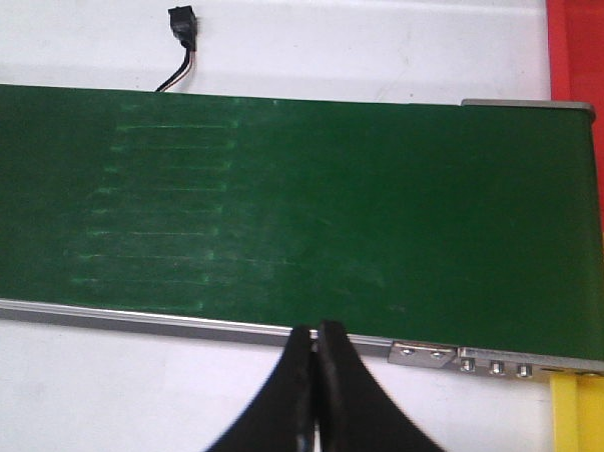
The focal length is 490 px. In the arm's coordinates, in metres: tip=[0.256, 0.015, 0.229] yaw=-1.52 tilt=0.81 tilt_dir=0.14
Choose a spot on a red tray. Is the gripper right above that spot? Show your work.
Red tray: pixel (592, 32)
Spot straight below the gripper: (354, 416)
Gap right in the picture ≈ 0.205 m
Gap up in the picture ≈ 0.295 m
Picture right, in the arm's axes = (cos(yaw), sin(yaw)) = (cos(-1.52), sin(-1.52)) = (0.051, -0.999)
Picture up, in the arm's axes = (-sin(yaw), cos(yaw)) = (0.999, 0.051)
Move = gap right × picture right + gap up × picture up = 0.205 × (0.051, -0.999) + 0.295 × (0.999, 0.051) = (0.305, -0.190) m
Goal = tip + move = (0.256, 0.015) + (0.305, -0.190) = (0.561, -0.175) m
Distance to move = √(0.305² + (-0.190)²) = 0.359 m
Lined up (within 0.02 m)? 0.359 ≥ 0.02, so no
